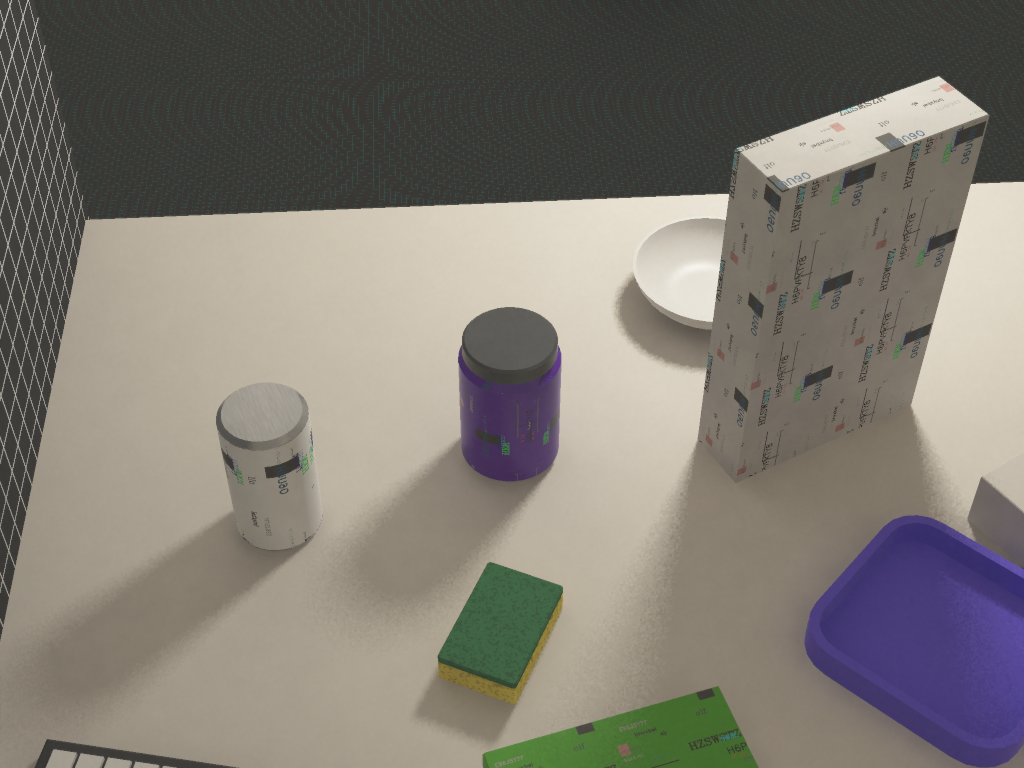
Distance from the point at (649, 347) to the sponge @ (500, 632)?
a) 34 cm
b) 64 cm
a
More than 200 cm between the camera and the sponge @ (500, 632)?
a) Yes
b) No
b
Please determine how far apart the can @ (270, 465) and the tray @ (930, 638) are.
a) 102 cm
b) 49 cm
b
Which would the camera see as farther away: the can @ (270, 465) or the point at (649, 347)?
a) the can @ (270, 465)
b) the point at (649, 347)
b
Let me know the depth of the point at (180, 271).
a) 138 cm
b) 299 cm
a
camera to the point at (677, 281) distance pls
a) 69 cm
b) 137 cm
b
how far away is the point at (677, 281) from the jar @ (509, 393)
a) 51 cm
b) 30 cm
b
